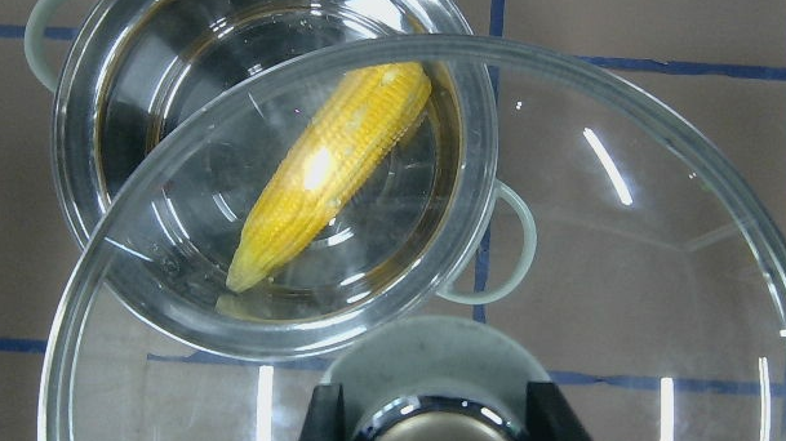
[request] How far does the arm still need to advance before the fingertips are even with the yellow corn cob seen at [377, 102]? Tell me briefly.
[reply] Approximately 21.1 centimetres.
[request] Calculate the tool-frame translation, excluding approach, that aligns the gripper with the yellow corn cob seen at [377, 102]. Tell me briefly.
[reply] Move 2.0 centimetres to the left and 9.3 centimetres up.
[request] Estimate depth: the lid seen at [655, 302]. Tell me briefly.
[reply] Estimated at 45.0 centimetres.
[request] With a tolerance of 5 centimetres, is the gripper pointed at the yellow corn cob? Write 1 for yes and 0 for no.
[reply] 0
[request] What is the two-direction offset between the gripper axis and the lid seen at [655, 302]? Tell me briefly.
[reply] Shift 18.6 centimetres to the right and 5.1 centimetres down.
